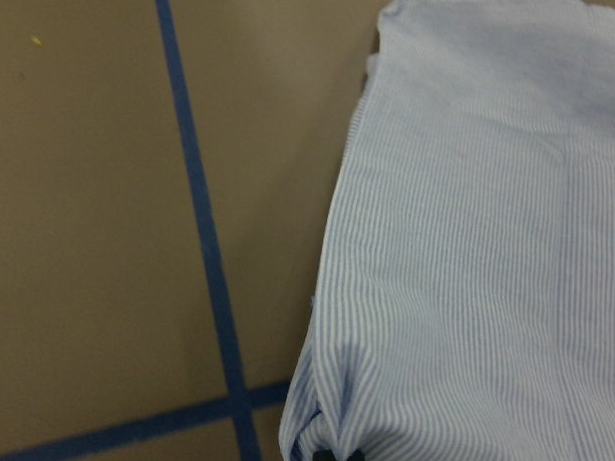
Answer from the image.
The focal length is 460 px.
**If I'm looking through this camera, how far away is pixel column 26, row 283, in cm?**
Approximately 23.0 centimetres

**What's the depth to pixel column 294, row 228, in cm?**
Approximately 25.7 centimetres

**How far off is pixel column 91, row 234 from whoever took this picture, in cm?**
Approximately 24.4 centimetres

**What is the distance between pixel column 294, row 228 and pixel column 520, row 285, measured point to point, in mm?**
Approximately 124 millimetres

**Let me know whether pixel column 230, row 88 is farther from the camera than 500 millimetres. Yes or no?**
No

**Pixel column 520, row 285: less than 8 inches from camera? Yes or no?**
No

